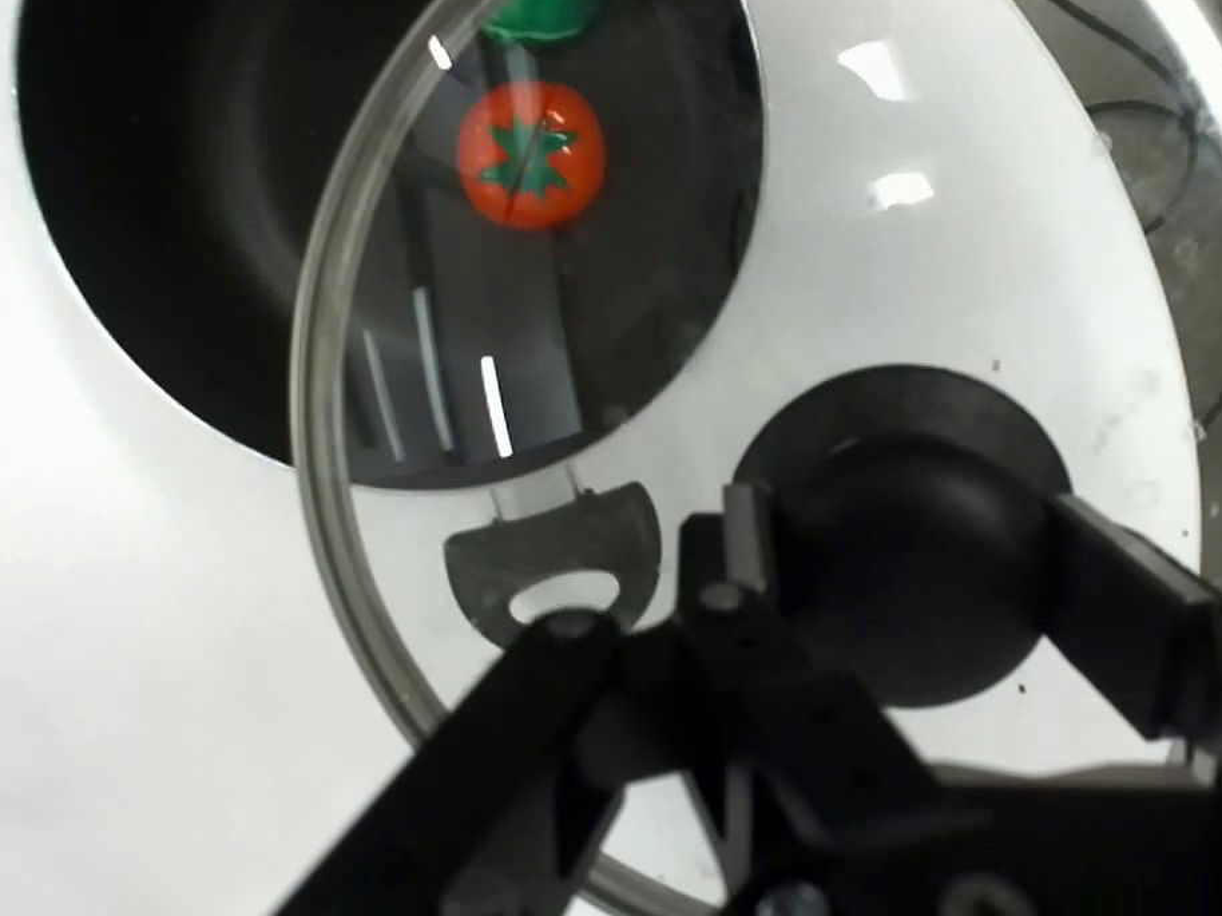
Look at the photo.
- the depth at the green toy at column 547, row 11? Tell me briefly.
- The depth is 36.6cm.
- Would you say the tomato at column 530, row 142 is wider than 12cm?
- No
- Please report the distance between the lens and the tomato at column 530, row 142. Tell me briefly.
- It's roughly 37.9cm from the lens.
